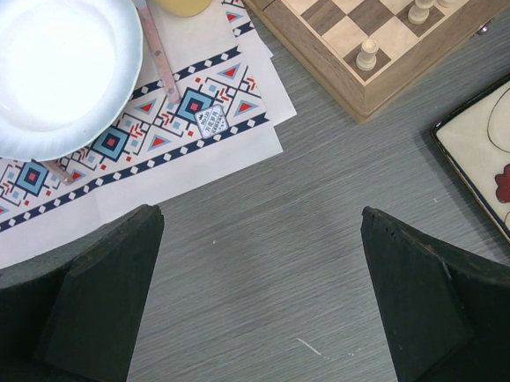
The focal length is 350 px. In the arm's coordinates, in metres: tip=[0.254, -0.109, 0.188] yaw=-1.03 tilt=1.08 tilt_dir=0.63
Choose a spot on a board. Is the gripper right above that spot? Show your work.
Board: at (321, 5)
Going straight down, the gripper lands at: (293, 229)
Error right in the picture ≈ 0.033 m
Error up in the picture ≈ 0.203 m
Picture right, in the arm's axes = (cos(yaw), sin(yaw)) = (cos(-1.03), sin(-1.03)) = (0.515, -0.857)
Picture up, in the arm's axes = (-sin(yaw), cos(yaw)) = (0.857, 0.515)
Move = error right * picture right + error up * picture up = 0.033 * (0.515, -0.857) + 0.203 * (0.857, 0.515) = (0.191, 0.076) m
New position = tip + move = (0.254, -0.109) + (0.191, 0.076) = (0.445, -0.033) m
Distance to move = sqrt(0.191^2 + 0.076^2) = 0.206 m
Lined up (within 0.02 m)? 0.206 >= 0.02, so no
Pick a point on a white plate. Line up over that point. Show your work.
White plate: at (65, 32)
Going straight down, the gripper lands at: (293, 229)
Error right in the picture ≈ -0.239 m
Error up in the picture ≈ 0.211 m
Picture right, in the arm's axes = (cos(yaw), sin(yaw)) = (cos(-1.03), sin(-1.03)) = (0.515, -0.857)
Picture up, in the arm's axes = (-sin(yaw), cos(yaw)) = (0.857, 0.515)
Move = error right * picture right + error up * picture up = -0.239 * (0.515, -0.857) + 0.211 * (0.857, 0.515) = (0.058, 0.313) m
New position = tip + move = (0.254, -0.109) + (0.058, 0.313) = (0.312, 0.204) m
Distance to move = sqrt(0.058^2 + 0.313^2) = 0.318 m
Lined up before the move (within 0.02 m)? 0.318 >= 0.02, so no
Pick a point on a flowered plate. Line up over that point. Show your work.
Flowered plate: at (491, 139)
Going straight down, the gripper lands at: (293, 229)
Error right in the picture ≈ 0.172 m
Error up in the picture ≈ 0.072 m
Picture right, in the arm's axes = (cos(yaw), sin(yaw)) = (cos(-1.03), sin(-1.03)) = (0.515, -0.857)
Picture up, in the arm's axes = (-sin(yaw), cos(yaw)) = (0.857, 0.515)
Move = error right * picture right + error up * picture up = 0.172 * (0.515, -0.857) + 0.072 * (0.857, 0.515) = (0.150, -0.110) m
New position = tip + move = (0.254, -0.109) + (0.150, -0.110) = (0.404, -0.219) m
Distance to move = sqrt(0.150^2 + (-0.110)^2) = 0.186 m
Lined up before the move (within 0.02 m)? 0.186 >= 0.02, so no
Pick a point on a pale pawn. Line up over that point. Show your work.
Pale pawn: at (419, 11)
Going straight down, the gripper lands at: (293, 229)
Error right in the picture ≈ 0.115 m
Error up in the picture ≈ 0.180 m
Picture right, in the arm's axes = (cos(yaw), sin(yaw)) = (cos(-1.03), sin(-1.03)) = (0.515, -0.857)
Picture up, in the arm's axes = (-sin(yaw), cos(yaw)) = (0.857, 0.515)
Move = error right * picture right + error up * picture up = 0.115 * (0.515, -0.857) + 0.180 * (0.857, 0.515) = (0.213, -0.006) m
New position = tip + move = (0.254, -0.109) + (0.213, -0.006) = (0.467, -0.115) m
Distance to move = sqrt(0.213^2 + (-0.006)^2) = 0.213 m
Lined up before the move (within 0.02 m)? 0.213 >= 0.02, so no
